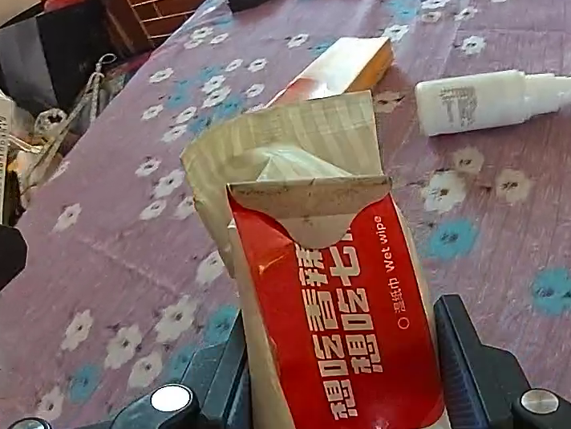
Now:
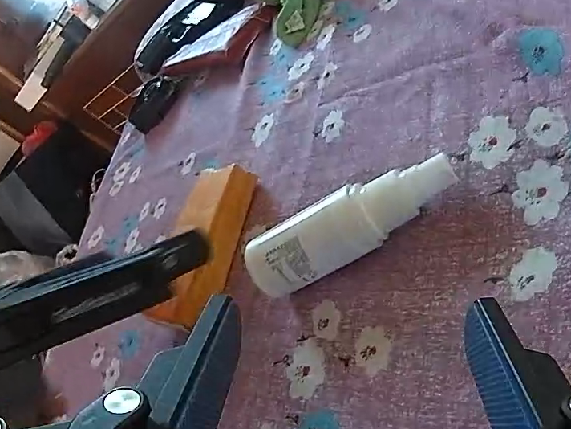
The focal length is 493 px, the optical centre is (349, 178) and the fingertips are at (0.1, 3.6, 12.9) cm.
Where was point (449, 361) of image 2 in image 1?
out of view
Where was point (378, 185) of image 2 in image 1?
[540, 77]
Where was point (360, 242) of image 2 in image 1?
[517, 110]
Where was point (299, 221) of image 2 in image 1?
[475, 78]
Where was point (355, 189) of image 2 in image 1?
[522, 74]
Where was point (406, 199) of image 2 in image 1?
[557, 94]
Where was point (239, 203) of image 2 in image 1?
[378, 70]
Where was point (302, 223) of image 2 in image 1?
[478, 79]
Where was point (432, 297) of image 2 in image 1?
[565, 160]
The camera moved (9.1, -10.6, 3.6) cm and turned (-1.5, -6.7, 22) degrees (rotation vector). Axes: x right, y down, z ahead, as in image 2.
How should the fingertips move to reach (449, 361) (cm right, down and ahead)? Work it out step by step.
Match in image 1: out of view, so can't triangulate
Estimated depth ≈ 16.2 cm
Right of the camera ≈ 3.5 cm
Down from the camera ≈ 6.4 cm
From the fingertips = (right, down, depth) - fingertips = (3.5, 6.4, 16.2) - (0.1, 3.6, 12.9) = (3.4, 2.8, 3.3) cm
Is that point where the fingertips would close? no
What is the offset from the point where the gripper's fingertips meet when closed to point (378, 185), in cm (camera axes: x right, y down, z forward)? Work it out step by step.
Match in image 1: (540, 77)
Lens distortion: too large to triangulate
Estimated depth ≈ 20.3 cm
Right of the camera = (x - centre x) · depth / focal length = (378 - 349) · 20.3 / 493 = 1.2 cm
Down from the camera = (y - centre y) · depth / focal length = (185 - 178) · 20.3 / 493 = 0.3 cm
From the fingertips = (right, down, depth) - fingertips = (1.2, 0.3, 20.3) - (0.1, 3.6, 12.9) = (1.1, -3.3, 7.4) cm
Is that point where the fingertips would close? no
